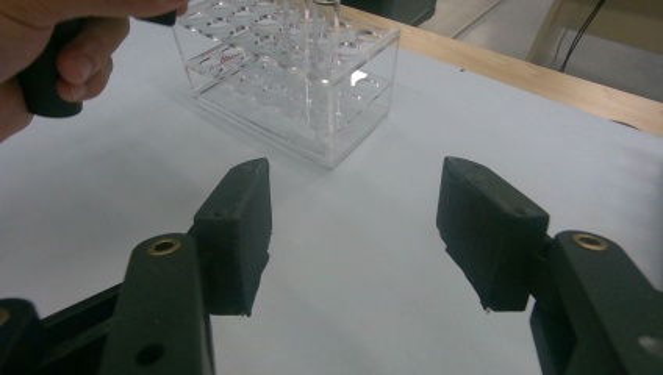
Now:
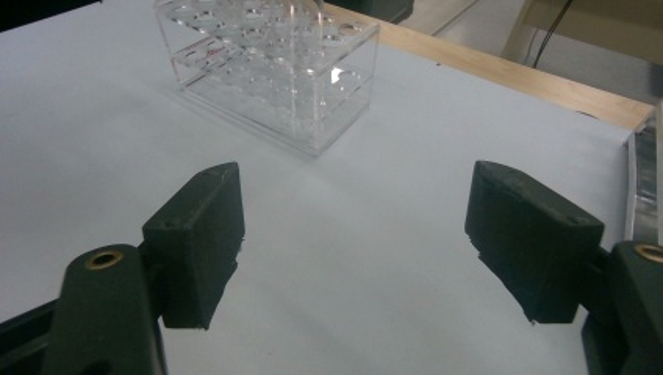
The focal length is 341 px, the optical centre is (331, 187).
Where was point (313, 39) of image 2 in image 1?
[329, 46]
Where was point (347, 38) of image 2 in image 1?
[366, 44]
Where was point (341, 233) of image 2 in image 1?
[355, 253]
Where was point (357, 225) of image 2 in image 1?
[372, 245]
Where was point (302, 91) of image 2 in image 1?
[317, 100]
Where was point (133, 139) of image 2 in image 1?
[145, 148]
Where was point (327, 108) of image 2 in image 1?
[343, 118]
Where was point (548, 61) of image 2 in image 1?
[576, 63]
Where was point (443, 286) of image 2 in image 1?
[465, 315]
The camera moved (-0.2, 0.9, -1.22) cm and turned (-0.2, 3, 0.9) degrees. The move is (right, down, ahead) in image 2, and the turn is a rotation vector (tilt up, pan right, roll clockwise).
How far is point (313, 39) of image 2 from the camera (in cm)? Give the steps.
In image 1: (329, 46)
Lens distortion: small
With the camera's turn undone = (329, 46) rotated by (0.2, -3, -0.9) degrees = (309, 45)
Shift in y = 45 - 39 = 6 px, too small to triangulate
Depth by eye ~ 23.3 cm
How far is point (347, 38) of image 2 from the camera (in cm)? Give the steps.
In image 1: (366, 44)
Lens distortion: small
With the camera's turn undone = (366, 44) rotated by (0.2, -3, -0.9) degrees = (346, 43)
Shift in y = 43 - 38 = 5 px, too small to triangulate
Depth by eye ~ 23.4 cm
